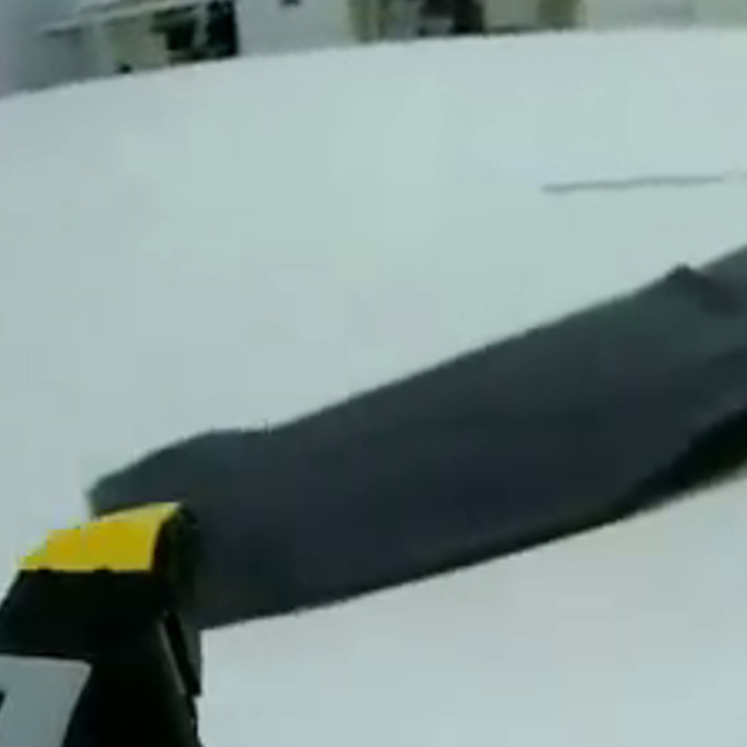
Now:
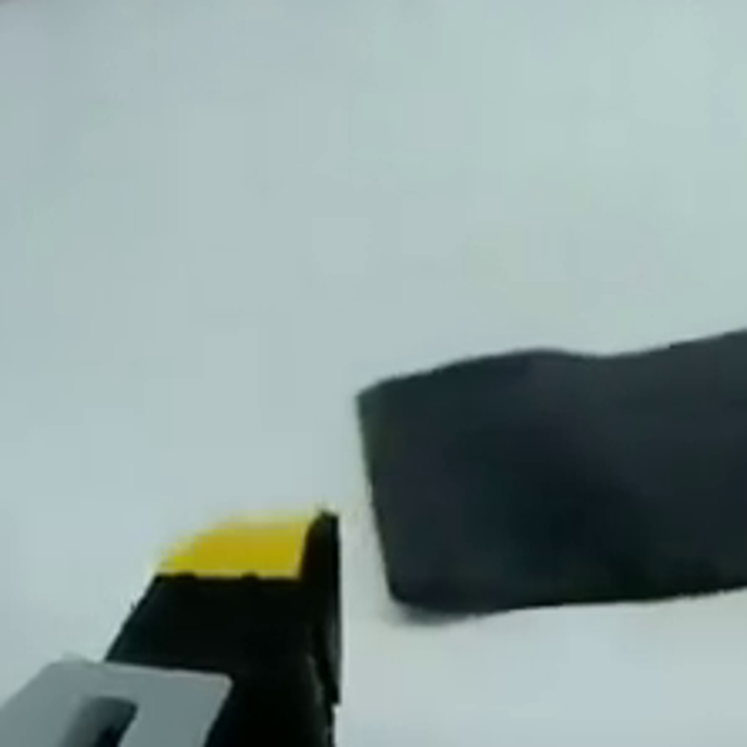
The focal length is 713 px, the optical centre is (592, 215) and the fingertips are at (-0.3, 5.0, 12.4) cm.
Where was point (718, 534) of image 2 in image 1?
[351, 556]
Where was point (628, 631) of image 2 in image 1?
[285, 638]
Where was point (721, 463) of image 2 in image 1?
[356, 500]
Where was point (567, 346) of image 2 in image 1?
[242, 423]
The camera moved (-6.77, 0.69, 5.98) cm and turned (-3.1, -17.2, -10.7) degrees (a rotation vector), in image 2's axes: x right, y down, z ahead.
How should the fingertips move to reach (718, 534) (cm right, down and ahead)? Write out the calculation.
Same point in image 1: (351, 556)
Lens distortion: too large to triangulate
Depth ≈ 17.4 cm
Right of the camera ≈ 3.3 cm
Down from the camera ≈ 8.5 cm
Offset = (right, down, depth) − fingertips = (3.3, 8.5, 17.4) − (-0.3, 5.0, 12.4) = (3.6, 3.5, 5.0) cm
Between the fingers? no
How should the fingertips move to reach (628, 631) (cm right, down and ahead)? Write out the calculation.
Same point in image 1: (285, 638)
Lens distortion: too large to triangulate
Depth ≈ 15.0 cm
Right of the camera ≈ 0.9 cm
Down from the camera ≈ 10.0 cm
Offset = (right, down, depth) − fingertips = (0.9, 10.0, 15.0) − (-0.3, 5.0, 12.4) = (1.2, 5.0, 2.6) cm
Between the fingers? no
